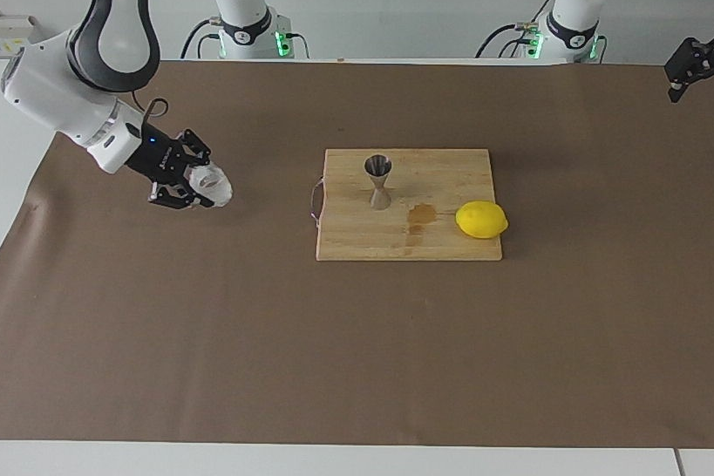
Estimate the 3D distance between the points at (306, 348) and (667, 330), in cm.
59.5
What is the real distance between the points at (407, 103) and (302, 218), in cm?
35.5
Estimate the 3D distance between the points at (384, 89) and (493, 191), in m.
0.353
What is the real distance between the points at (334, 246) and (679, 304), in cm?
60.3
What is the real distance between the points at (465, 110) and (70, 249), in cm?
81.0
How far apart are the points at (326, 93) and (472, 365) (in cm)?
65.2
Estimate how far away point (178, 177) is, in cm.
87.2
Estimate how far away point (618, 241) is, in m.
0.981
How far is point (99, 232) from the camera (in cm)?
98.1
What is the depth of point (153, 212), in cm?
100.6
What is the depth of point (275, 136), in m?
1.119
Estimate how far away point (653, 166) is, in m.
1.080
